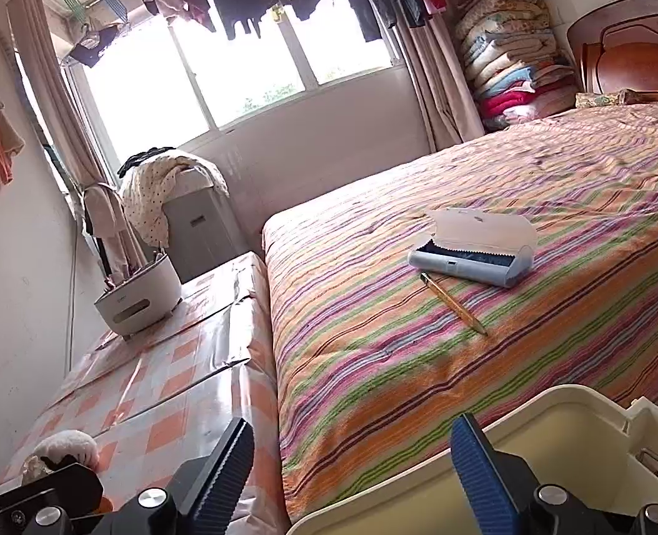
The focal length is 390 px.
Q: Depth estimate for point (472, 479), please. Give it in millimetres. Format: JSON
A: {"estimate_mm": 87}
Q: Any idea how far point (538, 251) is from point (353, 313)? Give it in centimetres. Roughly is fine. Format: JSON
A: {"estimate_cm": 22}
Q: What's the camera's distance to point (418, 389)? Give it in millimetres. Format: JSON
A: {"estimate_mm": 279}
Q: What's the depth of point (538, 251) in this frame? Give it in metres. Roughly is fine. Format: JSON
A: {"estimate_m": 0.38}
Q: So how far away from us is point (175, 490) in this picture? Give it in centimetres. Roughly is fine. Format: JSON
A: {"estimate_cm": 8}
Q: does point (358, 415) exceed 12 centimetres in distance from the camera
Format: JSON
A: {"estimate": true}
